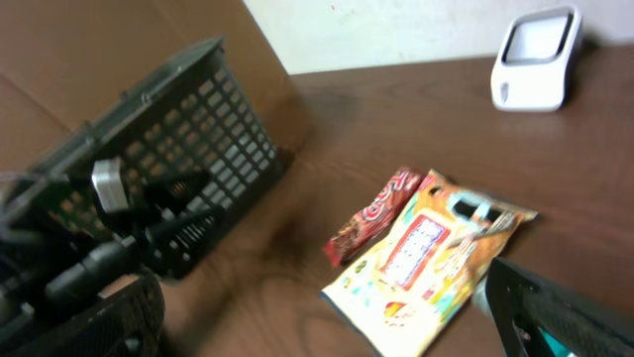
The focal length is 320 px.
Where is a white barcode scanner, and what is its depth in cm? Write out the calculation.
Location: (533, 65)
Edges: (501, 47), (571, 67)
Span in the image = √((571 - 501)² + (67 - 47)²) = 73 px
Real span ≈ 9.2 cm
Depth = focal length · real span / span in the image = 320 · 9.2 / 73 = 40.3 cm
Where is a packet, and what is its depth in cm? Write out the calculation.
Location: (401, 291)
Edges: (362, 333), (485, 195)
Span in the image = √((485 - 362)² + (333 - 195)²) = 185 px
Real span ≈ 19.7 cm
Depth = focal length · real span / span in the image = 320 · 19.7 / 185 = 34.1 cm
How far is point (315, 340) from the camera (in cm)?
37.9
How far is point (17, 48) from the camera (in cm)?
70.4
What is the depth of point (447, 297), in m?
0.314
